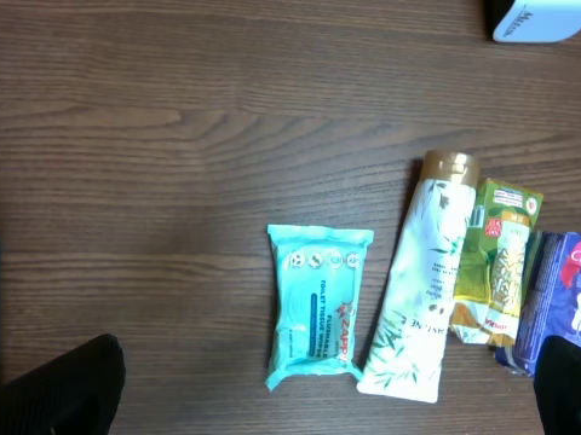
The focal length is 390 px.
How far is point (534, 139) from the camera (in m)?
0.384
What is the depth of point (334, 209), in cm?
34.9
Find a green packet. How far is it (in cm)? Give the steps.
Pixel: (318, 253)
Opposite edges: (319, 374), (320, 228)
Size in pixels = √((320 − 319)² + (374 − 228)²) = 146 px
Real size ≈ 11.7 cm
Distance from the camera = focal length × real size / size in pixels = 390 × 11.7 / 146 = 31.3 cm
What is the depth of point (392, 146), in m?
0.362
